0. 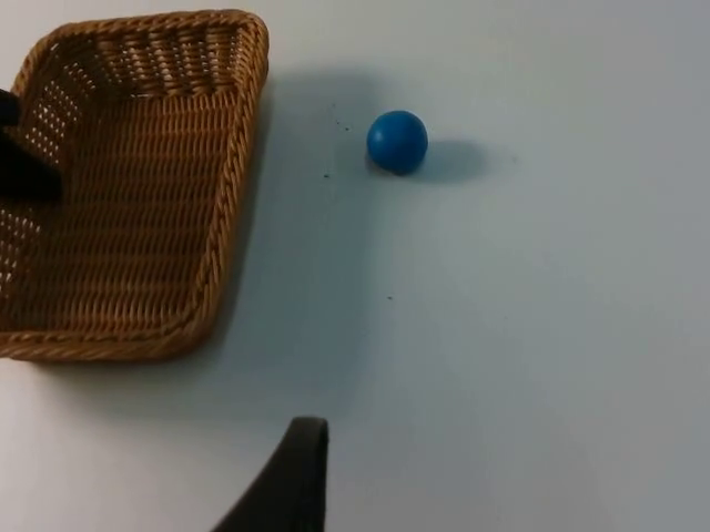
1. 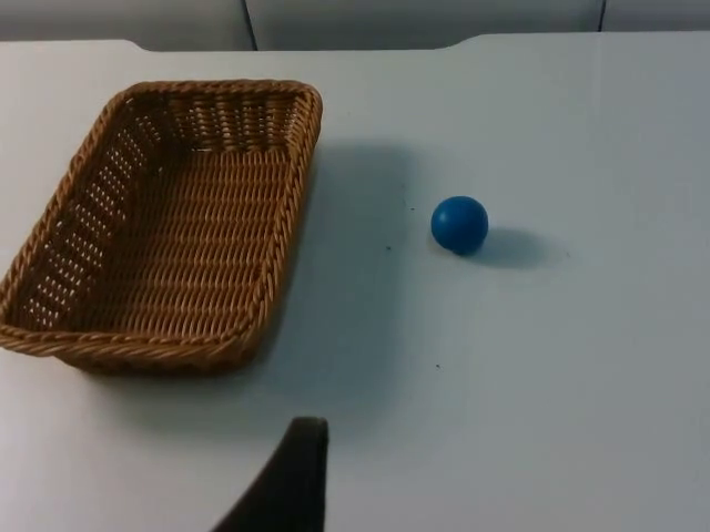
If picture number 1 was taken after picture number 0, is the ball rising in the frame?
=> no
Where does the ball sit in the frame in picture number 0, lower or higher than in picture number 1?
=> higher
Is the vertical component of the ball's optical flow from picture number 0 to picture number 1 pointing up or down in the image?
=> down
